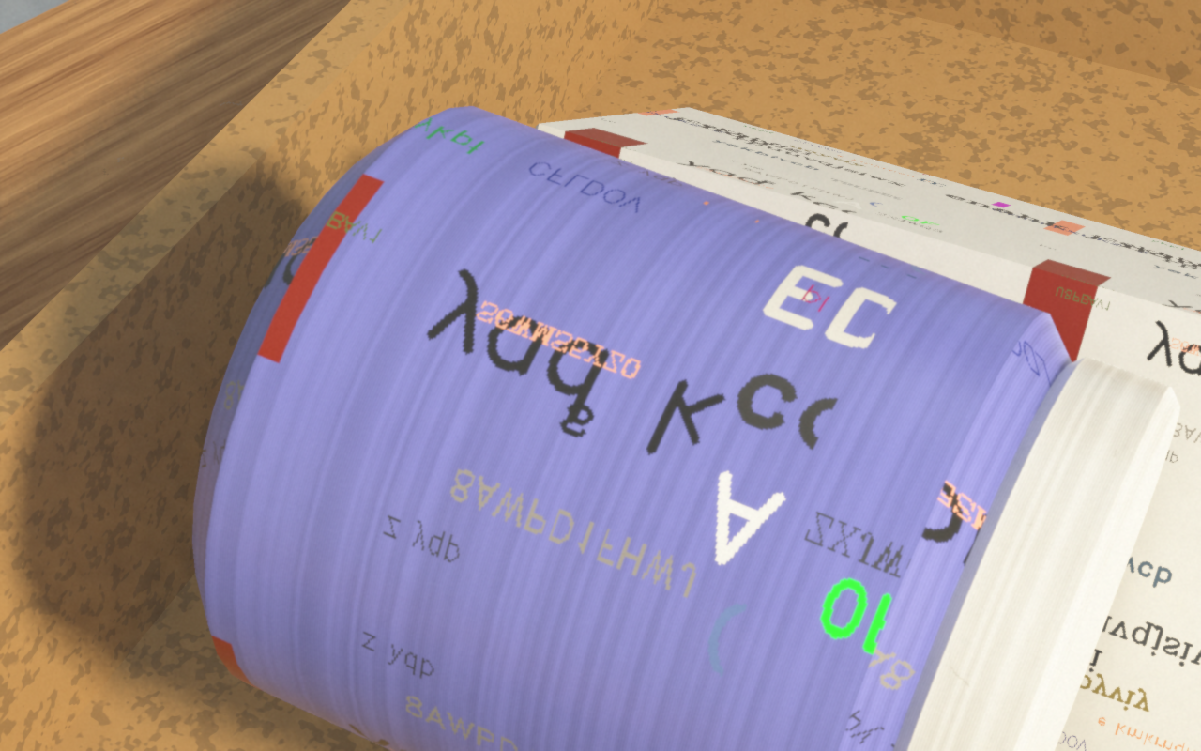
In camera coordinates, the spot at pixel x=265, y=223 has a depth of 390 mm.
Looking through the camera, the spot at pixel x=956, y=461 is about 246 mm away.
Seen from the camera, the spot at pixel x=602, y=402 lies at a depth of 254 mm.
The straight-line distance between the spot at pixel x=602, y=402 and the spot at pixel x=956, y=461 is 42 mm.
